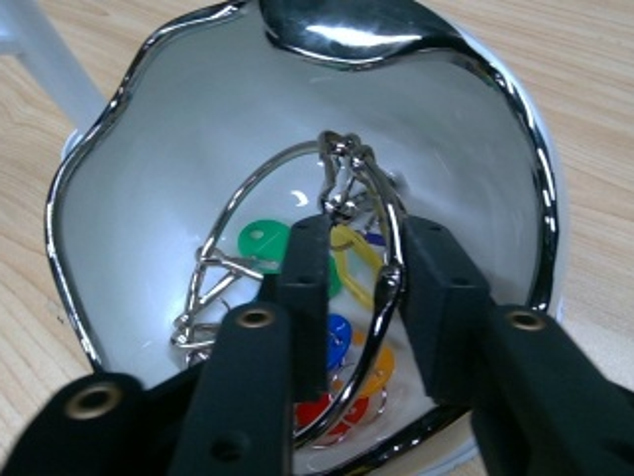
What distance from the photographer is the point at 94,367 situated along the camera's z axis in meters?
0.115

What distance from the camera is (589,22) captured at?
9.56 inches

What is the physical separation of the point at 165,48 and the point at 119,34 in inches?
8.82

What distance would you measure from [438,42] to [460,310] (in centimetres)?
5.4

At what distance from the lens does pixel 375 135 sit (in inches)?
5.77

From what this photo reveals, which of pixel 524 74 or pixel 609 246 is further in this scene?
pixel 524 74

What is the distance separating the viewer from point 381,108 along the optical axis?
0.434ft

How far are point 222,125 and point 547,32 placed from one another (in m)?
0.206

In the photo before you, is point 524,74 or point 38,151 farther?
point 38,151

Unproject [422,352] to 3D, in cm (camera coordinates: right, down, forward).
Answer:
(2.1, 2.2, 8.3)

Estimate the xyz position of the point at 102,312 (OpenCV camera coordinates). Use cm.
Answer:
(-6.2, 2.1, 12.5)

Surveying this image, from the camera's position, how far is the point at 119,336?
128 millimetres

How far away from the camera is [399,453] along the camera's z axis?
67mm

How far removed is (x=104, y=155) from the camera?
13.0 centimetres

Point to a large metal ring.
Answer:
(248, 209)

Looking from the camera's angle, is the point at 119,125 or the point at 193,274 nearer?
the point at 119,125

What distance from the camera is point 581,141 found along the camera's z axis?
206mm
